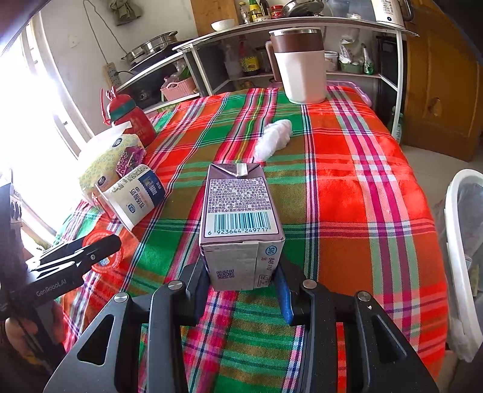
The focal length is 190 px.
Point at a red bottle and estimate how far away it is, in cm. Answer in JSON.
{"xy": [123, 109], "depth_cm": 27.6}
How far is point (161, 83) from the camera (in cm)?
95.3
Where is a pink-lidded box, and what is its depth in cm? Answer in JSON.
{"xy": [242, 238], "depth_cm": 7.7}
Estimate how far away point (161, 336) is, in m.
0.046
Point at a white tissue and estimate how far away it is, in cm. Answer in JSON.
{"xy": [277, 134], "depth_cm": 18.3}
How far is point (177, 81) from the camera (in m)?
0.827
